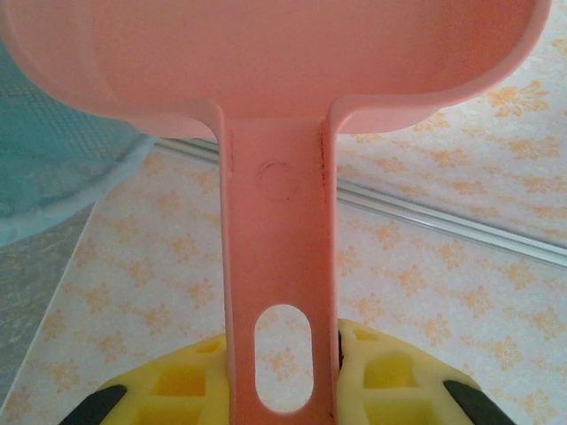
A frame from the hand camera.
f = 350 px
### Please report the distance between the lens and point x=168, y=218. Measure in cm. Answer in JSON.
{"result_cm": 68.9}

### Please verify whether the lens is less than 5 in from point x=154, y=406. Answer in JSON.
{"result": true}

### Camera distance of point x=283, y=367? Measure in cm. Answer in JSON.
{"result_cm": 62.1}

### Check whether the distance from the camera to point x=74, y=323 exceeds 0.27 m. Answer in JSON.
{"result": true}

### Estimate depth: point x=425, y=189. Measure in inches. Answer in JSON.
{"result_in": 22.9}

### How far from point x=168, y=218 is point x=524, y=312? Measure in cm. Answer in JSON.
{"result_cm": 68.5}

